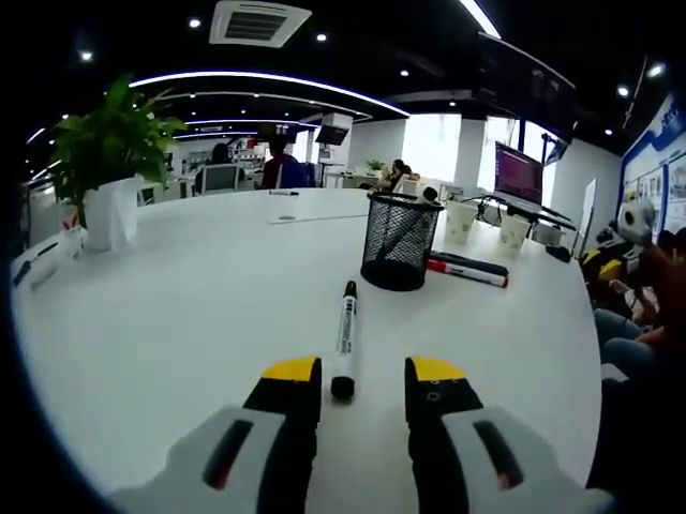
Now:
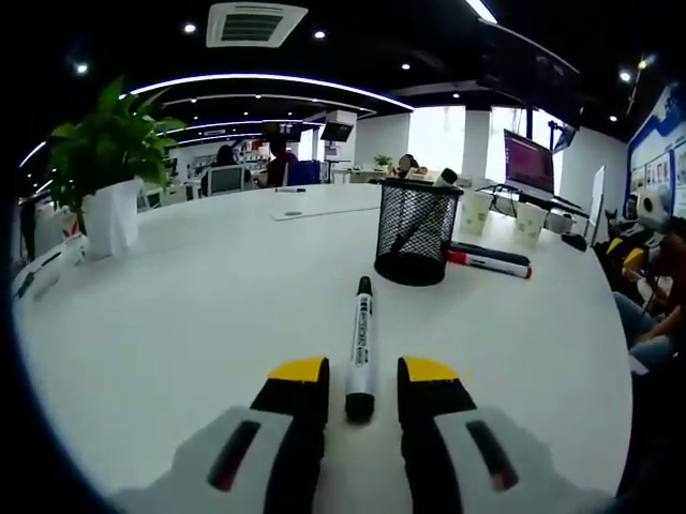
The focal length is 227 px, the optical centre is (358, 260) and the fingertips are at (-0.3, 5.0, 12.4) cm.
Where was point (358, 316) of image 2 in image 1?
[343, 315]
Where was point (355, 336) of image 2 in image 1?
[340, 332]
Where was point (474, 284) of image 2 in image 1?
[452, 291]
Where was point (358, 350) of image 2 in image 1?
[343, 343]
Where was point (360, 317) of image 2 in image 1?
[345, 316]
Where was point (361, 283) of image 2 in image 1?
[348, 286]
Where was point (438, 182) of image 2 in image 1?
[420, 199]
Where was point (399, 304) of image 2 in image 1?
[382, 307]
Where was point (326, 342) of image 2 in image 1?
[315, 337]
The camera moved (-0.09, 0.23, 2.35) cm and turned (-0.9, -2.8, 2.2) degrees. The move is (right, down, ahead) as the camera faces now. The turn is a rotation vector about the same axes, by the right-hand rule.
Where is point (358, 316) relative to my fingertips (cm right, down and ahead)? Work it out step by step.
In image 1: (343, 315)
Lens distortion: small
Corrected for the turn = (343, 315) rotated by (0.9, 2.8, -2.2) degrees = (356, 311)
Parallax in y = 311 - 316 = -5 px, too small to triangulate
Estimated depth ~ 15.3 cm
Right of the camera = (x - centre x) * depth / focal length = (358 - 358) * 15.3 / 227 = 0.0 cm
Down from the camera = (y - centre y) * depth / focal length = (316 - 260) * 15.3 / 227 = 3.8 cm
Offset = (right, down, depth) - fingertips = (0.0, 3.8, 15.3) - (-0.3, 5.0, 12.4) = (0.3, -1.2, 2.9) cm
Between the fingers? no
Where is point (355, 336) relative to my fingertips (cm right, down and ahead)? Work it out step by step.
In image 1: (340, 332)
Lens distortion: small
Corrected for the turn = (340, 332) rotated by (0.9, 2.8, -2.2) degrees = (354, 328)
Parallax in y = 328 - 336 = -8 px, too small to triangulate
Estimated depth ~ 13.5 cm
Right of the camera ~ -0.2 cm
Down from the camera ~ 4.7 cm
Offset = (right, down, depth) - fingertips = (-0.2, 4.7, 13.5) - (-0.3, 5.0, 12.4) = (0.1, -0.3, 1.1) cm
Between the fingers? maybe
